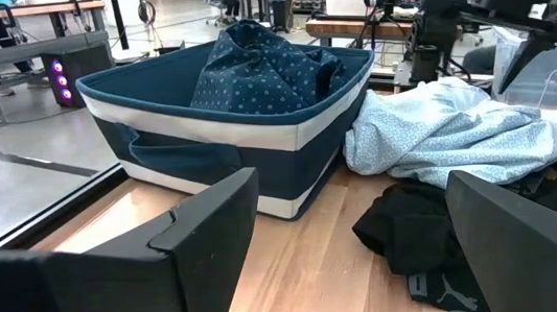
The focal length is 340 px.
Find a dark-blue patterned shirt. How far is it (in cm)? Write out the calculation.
Location: (264, 73)
Endpoints: (206, 62), (341, 78)
Size in pixels = √((341 − 206)² + (78 − 62)²) = 136 px
Real size ≈ 16.4 cm
Distance = focal length × real size / size in pixels = 340 × 16.4 / 136 = 41.0 cm
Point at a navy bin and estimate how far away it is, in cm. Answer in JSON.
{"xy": [195, 140], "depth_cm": 31.1}
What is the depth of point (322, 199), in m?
0.394
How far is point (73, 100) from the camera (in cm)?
296.4
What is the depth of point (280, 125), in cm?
28.6
